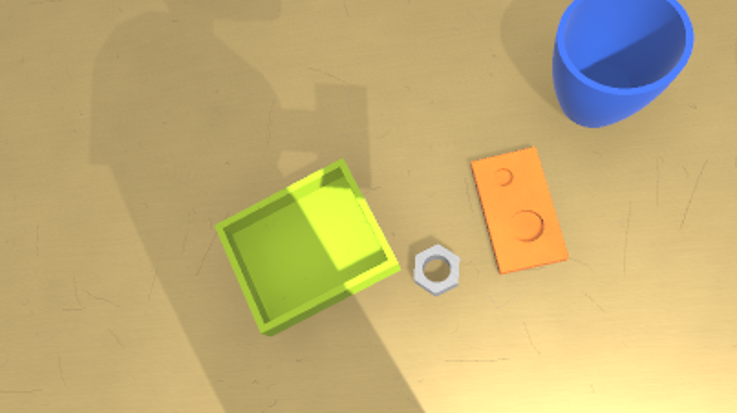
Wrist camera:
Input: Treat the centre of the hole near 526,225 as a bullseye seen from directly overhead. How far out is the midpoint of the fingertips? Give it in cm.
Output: 13.1
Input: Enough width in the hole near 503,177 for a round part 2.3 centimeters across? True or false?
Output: false
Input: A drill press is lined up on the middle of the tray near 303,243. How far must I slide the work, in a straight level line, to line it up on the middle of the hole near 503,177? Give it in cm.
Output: 12.7
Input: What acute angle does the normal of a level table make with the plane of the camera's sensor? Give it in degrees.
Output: 71
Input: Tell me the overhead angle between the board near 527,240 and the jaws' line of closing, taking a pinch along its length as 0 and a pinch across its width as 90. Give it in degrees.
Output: 76
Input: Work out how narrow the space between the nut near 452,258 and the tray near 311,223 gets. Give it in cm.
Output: 0.9
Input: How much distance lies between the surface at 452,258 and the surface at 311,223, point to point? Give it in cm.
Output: 9.2
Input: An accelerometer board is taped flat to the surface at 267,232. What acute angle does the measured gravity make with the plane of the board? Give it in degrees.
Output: 90
